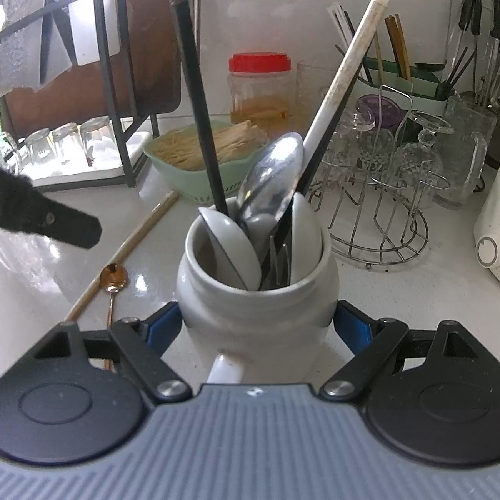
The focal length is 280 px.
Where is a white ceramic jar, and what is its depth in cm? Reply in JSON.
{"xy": [272, 332], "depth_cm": 10.2}
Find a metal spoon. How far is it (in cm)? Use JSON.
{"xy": [114, 276], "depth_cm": 26.1}
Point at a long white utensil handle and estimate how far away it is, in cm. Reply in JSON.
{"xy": [347, 72], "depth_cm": 9.6}
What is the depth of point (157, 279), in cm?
26.7
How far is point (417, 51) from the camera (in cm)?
36.5
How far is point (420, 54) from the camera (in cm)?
36.7
